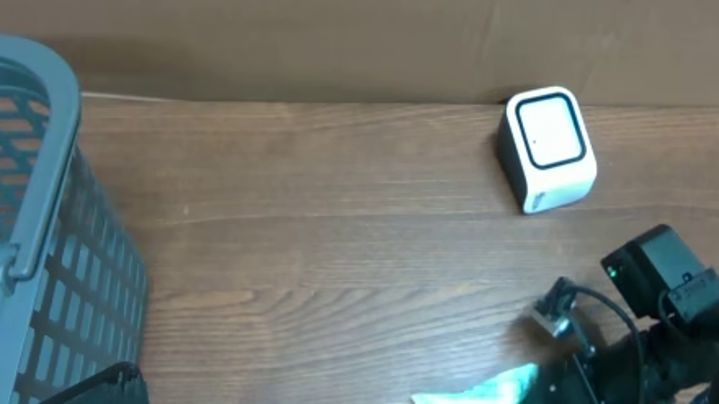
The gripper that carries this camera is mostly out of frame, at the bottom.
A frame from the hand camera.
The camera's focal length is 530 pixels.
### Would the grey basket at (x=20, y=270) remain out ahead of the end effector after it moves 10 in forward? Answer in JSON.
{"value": false}

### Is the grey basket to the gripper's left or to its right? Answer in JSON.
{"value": "left"}

